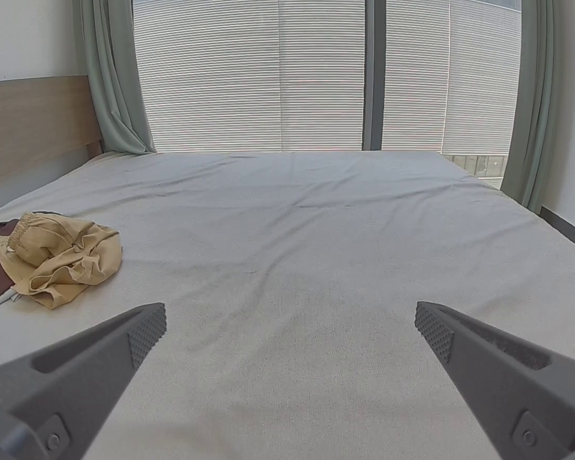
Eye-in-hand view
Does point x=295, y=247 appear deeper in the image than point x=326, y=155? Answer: Nope
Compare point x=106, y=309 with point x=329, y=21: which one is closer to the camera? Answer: Point x=106, y=309
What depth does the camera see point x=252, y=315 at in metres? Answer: 0.463 m
